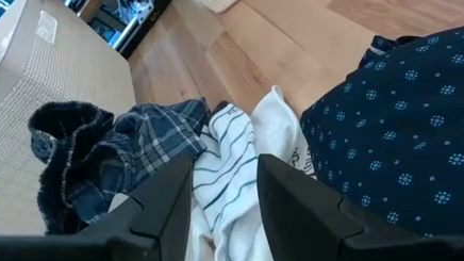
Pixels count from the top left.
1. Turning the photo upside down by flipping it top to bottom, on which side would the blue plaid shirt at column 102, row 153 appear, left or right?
left
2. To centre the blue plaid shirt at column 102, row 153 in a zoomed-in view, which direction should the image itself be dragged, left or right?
right
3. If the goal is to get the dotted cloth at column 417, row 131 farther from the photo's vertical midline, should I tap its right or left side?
left
